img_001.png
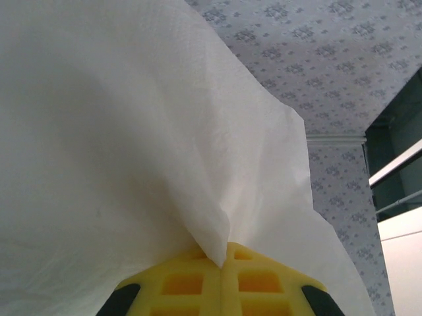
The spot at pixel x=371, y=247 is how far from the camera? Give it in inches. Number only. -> 33.1
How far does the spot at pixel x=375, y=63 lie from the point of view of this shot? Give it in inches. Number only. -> 25.6
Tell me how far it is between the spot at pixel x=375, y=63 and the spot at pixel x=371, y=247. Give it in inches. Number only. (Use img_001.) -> 22.7
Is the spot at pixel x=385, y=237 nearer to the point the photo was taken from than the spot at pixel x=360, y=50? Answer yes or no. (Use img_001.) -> No
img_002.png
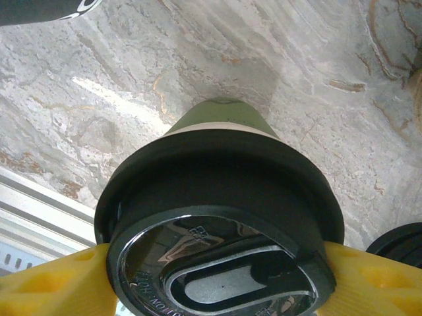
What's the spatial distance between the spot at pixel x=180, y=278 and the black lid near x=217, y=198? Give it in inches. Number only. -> 1.4
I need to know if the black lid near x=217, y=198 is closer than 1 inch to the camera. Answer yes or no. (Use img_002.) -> No
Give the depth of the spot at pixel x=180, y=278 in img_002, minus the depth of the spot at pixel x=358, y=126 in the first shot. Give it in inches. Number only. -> -33.3
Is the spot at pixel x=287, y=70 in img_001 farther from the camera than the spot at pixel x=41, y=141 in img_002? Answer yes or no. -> Yes
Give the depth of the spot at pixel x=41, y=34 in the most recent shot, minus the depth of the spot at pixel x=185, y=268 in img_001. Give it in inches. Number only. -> 3.9
